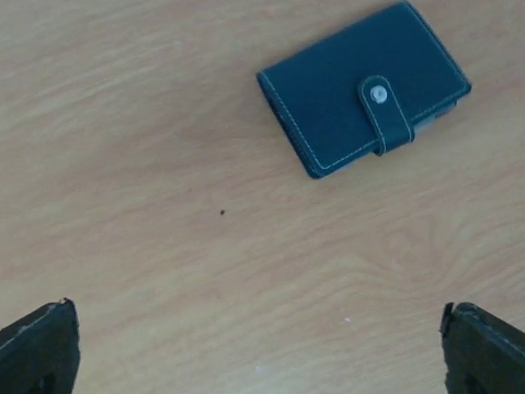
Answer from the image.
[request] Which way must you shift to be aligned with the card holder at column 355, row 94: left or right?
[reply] Right
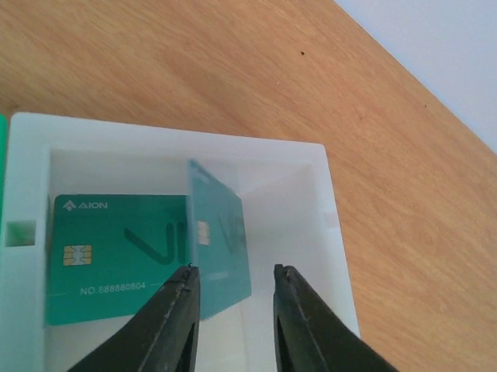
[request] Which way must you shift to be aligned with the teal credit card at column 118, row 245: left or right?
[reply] Left
